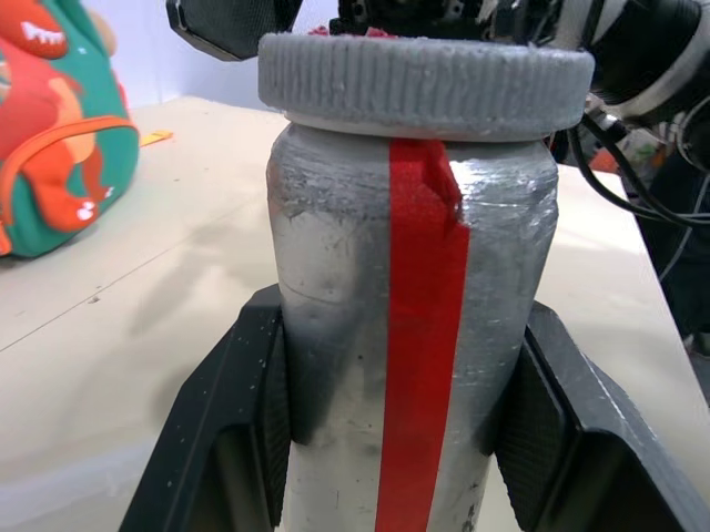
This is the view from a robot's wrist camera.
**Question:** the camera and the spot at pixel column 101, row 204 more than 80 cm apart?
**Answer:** No

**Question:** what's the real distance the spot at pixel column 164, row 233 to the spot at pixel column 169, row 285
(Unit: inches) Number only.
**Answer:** 3

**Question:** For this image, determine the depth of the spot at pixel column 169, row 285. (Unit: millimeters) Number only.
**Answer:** 335

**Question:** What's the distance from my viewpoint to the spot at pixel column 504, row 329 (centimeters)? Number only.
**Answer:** 6

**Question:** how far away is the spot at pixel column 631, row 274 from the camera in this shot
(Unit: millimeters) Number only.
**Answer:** 390

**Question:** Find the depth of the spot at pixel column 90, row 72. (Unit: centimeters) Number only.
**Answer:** 36

